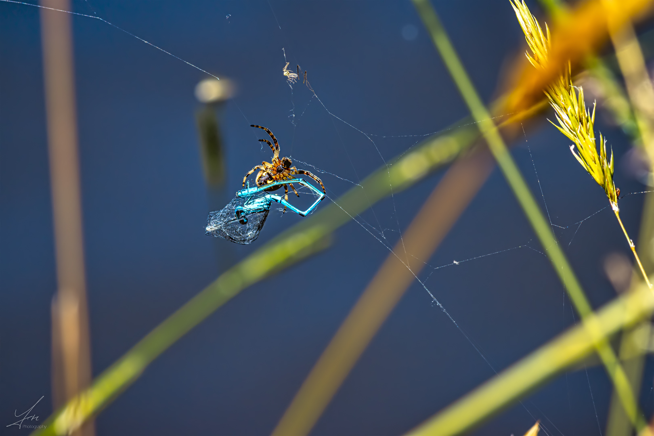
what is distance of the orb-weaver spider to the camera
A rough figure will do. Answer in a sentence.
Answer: The orb-weaver spider lies at roughly 0.08 m from the camera.
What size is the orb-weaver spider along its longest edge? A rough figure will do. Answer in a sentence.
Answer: The true length of the orb-weaver spider, not its pixel size, is 0.02 m.
